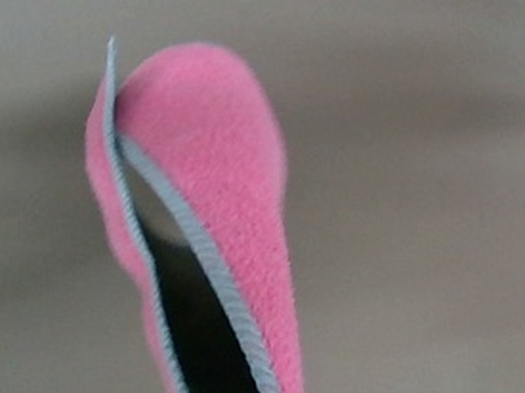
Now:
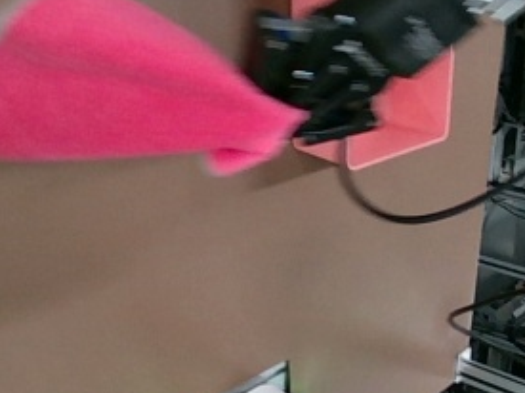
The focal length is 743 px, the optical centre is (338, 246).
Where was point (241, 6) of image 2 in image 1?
out of view
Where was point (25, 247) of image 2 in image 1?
[481, 281]
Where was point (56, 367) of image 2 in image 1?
[474, 389]
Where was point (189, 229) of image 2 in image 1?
out of view
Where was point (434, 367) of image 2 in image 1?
out of view
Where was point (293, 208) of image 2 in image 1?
out of view
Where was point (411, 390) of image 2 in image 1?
out of view
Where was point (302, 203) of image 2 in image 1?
out of view
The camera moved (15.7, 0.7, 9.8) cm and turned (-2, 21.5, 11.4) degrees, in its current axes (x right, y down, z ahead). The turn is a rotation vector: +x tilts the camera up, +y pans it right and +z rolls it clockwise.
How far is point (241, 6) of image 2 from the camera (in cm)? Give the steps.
In image 1: out of view, so can't triangulate
Estimated depth ≈ 87.6 cm
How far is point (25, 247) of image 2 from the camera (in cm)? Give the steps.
In image 1: (481, 281)
Lens distortion: small
With the camera's turn undone = (481, 281) rotated by (2, -21.5, -11.4) degrees = (202, 254)
Shift in x = 202 - 25 = 177 px
Pixels from centre = 202 - 338 = -136 px
Depth = (focal length · move right - pixels from centre · move ahead) / shift = (743 · 15.7 - (-136) · 9.8) / 177 = (11665.1 - (-1332.8)) / 177 = 12997.9 / 177 = 73.4 cm
